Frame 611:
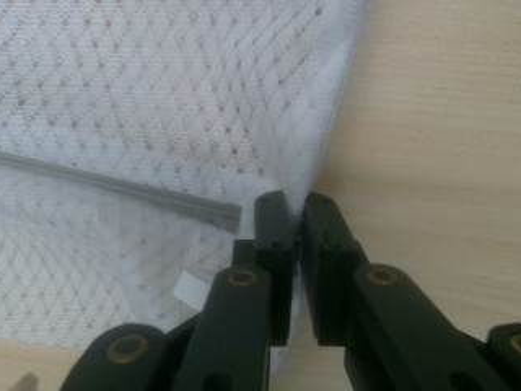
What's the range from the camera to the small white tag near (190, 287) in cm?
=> 14.1
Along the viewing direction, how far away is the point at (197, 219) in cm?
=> 13.0
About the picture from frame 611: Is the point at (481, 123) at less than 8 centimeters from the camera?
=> no
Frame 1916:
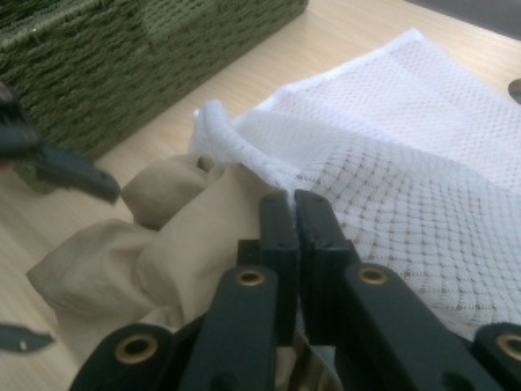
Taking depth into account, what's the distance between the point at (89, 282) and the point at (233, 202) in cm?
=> 9.5
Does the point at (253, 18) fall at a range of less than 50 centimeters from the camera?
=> yes
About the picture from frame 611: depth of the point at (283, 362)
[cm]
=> 15.5
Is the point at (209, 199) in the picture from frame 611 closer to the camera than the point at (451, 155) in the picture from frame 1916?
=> yes
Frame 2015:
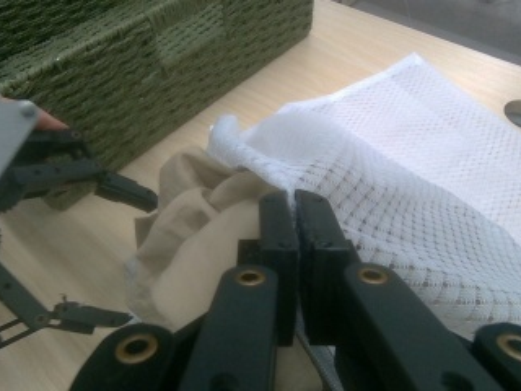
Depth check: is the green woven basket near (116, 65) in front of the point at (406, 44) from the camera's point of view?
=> yes
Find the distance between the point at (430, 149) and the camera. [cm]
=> 34.0
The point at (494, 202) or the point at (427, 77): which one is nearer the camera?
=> point at (494, 202)
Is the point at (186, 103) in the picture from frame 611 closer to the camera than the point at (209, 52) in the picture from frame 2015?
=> yes
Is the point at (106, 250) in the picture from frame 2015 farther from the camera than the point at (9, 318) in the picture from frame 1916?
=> yes
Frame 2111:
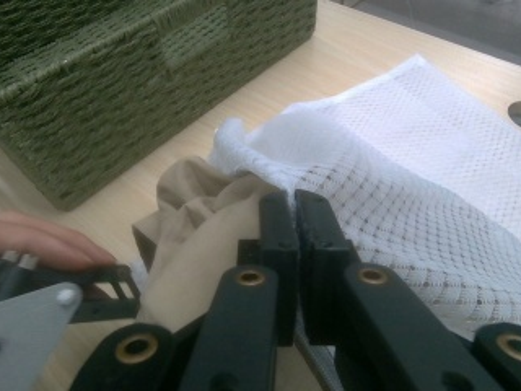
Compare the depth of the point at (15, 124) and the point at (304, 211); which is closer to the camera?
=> point at (304, 211)
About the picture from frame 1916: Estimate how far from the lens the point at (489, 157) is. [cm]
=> 31.0
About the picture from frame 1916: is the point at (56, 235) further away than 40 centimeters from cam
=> no
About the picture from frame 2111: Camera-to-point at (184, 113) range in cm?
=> 36.0
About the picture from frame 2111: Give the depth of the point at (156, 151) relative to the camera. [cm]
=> 35.8
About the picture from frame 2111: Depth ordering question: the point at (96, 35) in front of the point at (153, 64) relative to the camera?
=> no
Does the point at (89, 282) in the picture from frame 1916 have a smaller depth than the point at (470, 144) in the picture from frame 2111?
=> yes
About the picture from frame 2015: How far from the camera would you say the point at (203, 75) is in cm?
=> 35.5
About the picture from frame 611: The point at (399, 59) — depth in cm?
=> 12.3
